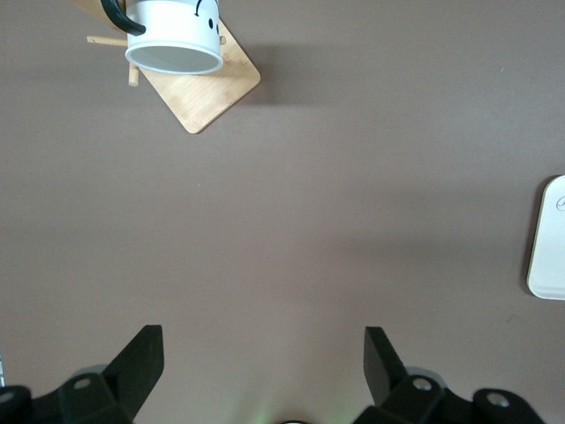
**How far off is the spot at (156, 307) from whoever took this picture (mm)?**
685 millimeters

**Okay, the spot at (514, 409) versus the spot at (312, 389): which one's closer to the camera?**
the spot at (514, 409)

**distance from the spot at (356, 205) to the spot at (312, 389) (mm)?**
388 millimeters

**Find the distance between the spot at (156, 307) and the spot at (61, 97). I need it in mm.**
433 millimeters

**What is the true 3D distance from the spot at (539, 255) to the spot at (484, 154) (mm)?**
210 millimeters

